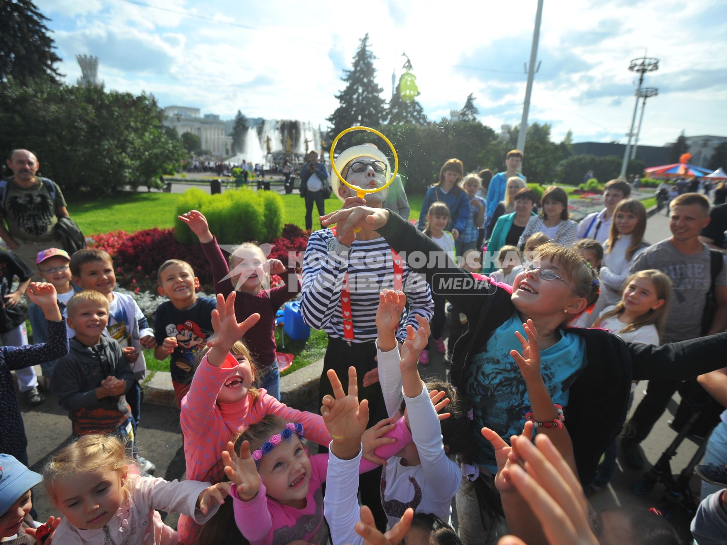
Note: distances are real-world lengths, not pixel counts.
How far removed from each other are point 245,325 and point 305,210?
907 centimetres

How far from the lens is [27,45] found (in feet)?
81.0

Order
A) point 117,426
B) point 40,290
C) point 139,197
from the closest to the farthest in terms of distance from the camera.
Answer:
point 40,290
point 117,426
point 139,197

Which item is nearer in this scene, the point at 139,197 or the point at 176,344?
the point at 176,344

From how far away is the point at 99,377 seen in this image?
249cm

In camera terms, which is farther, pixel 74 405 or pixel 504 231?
pixel 504 231

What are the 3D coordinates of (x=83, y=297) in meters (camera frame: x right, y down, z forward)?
(-1.75, 0.16, 2.46)

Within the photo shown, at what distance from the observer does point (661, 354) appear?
149 cm

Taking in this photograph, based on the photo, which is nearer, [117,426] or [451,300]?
[451,300]

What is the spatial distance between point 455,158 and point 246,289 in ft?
12.6

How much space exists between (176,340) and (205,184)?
86.3 ft

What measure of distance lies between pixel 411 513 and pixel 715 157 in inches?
2493

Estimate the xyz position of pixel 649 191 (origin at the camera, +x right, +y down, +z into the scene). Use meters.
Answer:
(26.92, -7.64, 35.00)

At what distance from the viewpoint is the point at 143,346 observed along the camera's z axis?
3099 mm

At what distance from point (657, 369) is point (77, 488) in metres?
2.32

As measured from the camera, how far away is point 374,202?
201 cm

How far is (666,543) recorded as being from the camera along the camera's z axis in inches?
43.2

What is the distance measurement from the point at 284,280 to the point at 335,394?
8.64ft

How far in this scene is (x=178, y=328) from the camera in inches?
110

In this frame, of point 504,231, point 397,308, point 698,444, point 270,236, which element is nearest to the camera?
point 397,308

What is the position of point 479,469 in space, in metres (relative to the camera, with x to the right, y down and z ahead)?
(0.54, 0.91, 1.75)

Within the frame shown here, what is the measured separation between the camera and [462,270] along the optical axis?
1749 millimetres

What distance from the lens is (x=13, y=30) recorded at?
24.2 meters
